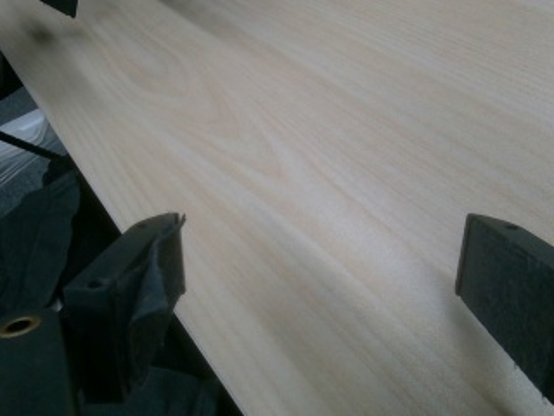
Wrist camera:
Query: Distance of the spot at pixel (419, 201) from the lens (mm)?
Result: 129 millimetres
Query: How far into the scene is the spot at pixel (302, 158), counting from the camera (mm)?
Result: 151 millimetres
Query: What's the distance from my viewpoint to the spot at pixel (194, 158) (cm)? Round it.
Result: 17 centimetres
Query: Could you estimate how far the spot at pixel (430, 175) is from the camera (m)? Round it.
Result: 0.13 metres
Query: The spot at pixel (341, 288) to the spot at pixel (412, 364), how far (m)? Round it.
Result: 0.03 metres
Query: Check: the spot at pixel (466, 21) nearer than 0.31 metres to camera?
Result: yes
